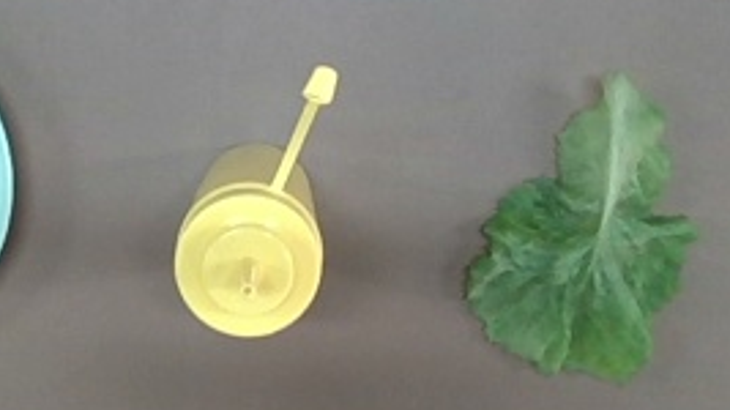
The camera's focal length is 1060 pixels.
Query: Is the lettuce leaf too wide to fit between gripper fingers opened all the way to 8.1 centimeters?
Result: Yes.
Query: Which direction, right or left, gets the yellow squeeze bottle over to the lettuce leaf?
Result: right
